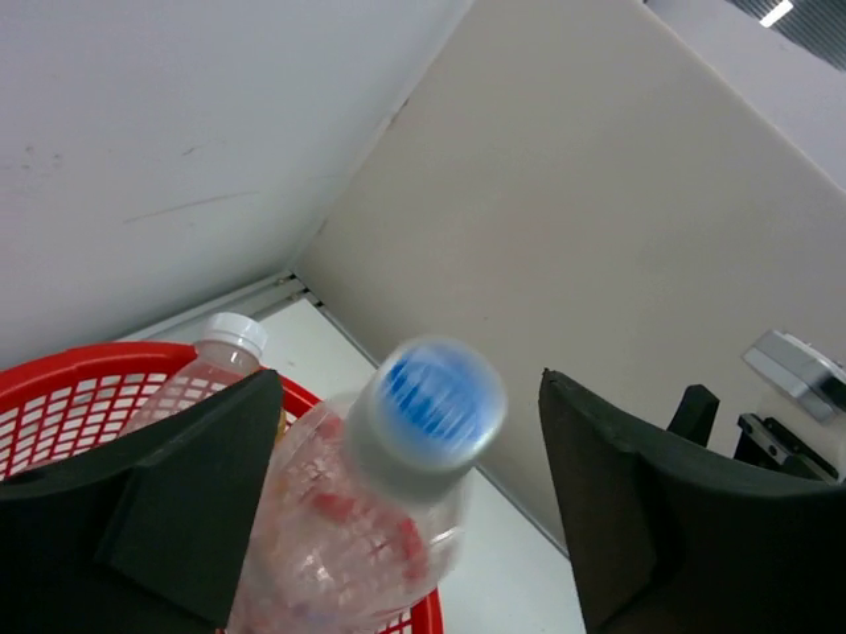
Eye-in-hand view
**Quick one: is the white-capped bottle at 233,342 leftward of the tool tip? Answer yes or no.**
yes

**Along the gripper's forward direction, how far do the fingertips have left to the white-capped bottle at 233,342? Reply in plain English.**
Projected onto the approach axis, the distance from the fingertips to the white-capped bottle at 233,342 comes to 8.1 cm.

